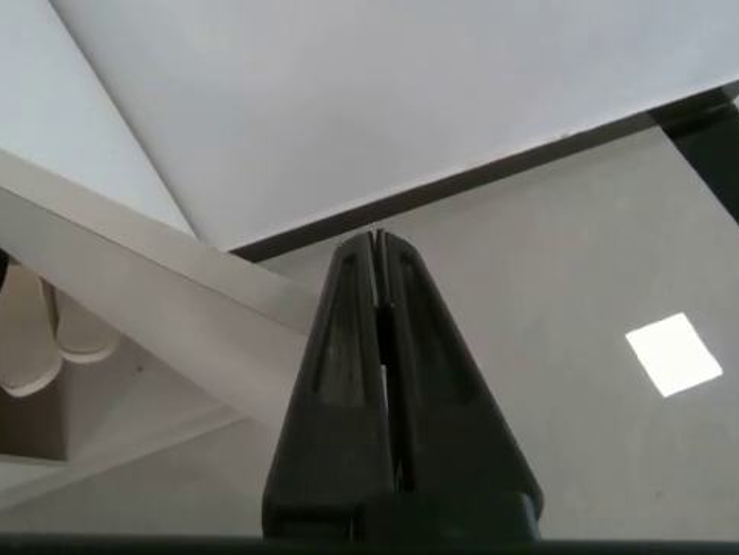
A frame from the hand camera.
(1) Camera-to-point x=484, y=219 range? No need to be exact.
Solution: 1114 mm
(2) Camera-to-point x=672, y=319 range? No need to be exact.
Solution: 1027 mm
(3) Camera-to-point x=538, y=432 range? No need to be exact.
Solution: 959 mm
